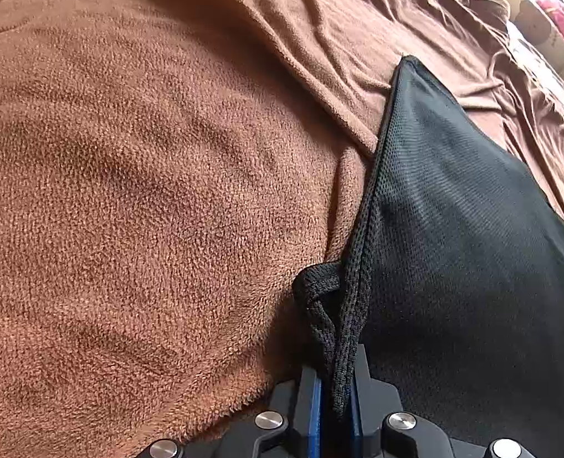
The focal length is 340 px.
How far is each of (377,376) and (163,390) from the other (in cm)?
7.4

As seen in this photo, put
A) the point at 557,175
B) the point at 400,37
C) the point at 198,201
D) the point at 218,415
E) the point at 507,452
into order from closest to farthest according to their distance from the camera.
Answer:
the point at 507,452, the point at 218,415, the point at 198,201, the point at 400,37, the point at 557,175

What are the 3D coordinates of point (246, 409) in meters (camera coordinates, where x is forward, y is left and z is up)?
(0.092, 0.012, -0.054)

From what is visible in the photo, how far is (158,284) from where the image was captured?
10.1cm

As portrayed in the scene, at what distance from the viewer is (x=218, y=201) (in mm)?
123

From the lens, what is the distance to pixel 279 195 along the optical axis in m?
0.137

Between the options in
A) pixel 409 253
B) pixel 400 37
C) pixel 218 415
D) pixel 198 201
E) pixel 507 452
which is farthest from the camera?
pixel 400 37

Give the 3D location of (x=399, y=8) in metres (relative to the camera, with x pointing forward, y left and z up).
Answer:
(0.354, -0.136, 0.289)

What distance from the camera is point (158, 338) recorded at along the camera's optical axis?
0.305 feet

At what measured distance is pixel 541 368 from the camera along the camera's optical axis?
0.512ft

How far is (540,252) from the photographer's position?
21.8cm

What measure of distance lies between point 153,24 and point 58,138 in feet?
0.308

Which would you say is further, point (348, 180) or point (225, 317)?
point (348, 180)

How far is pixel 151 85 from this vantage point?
0.135m

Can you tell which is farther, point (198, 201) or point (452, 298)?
point (452, 298)

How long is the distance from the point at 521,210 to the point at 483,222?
0.281ft

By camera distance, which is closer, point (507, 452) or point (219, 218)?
point (507, 452)

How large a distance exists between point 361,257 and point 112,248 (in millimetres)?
88

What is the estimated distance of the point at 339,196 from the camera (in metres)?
0.146

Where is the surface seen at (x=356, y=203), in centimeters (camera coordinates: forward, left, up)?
(14.6, -3.2, 1.1)

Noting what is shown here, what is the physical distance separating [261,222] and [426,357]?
0.283 ft

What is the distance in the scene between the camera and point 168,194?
0.117 m
